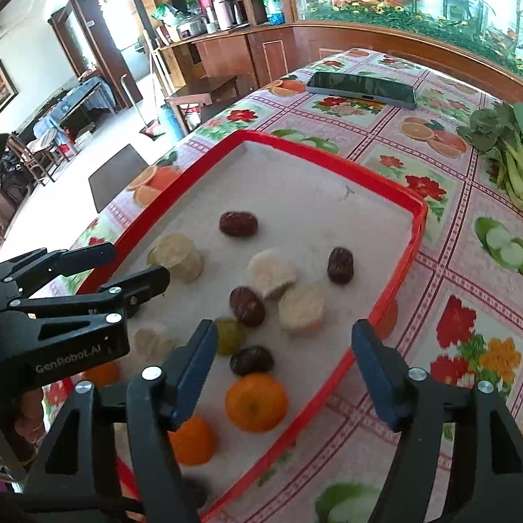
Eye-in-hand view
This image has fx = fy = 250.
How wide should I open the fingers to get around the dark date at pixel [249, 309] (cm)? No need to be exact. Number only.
2

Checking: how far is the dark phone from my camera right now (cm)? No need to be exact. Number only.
29

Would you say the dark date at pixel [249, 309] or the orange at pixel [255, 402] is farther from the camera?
dark date

